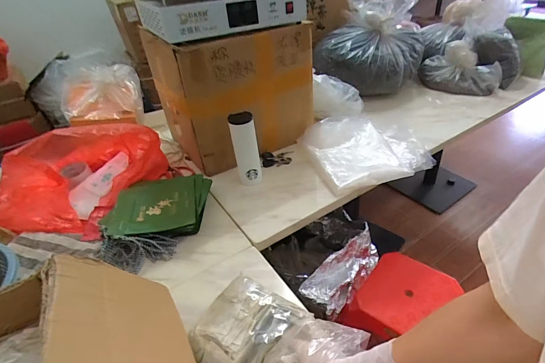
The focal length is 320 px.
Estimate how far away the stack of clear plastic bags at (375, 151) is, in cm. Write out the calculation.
Opposite edges: (300, 140), (433, 164)
Actual size ≈ 46.0 cm
Size in pixels = √((433 - 300)² + (164 - 140)²) = 135 px
Depth = focal length × actual size / size in pixels = 320 × 46.0 / 135 = 109.0 cm
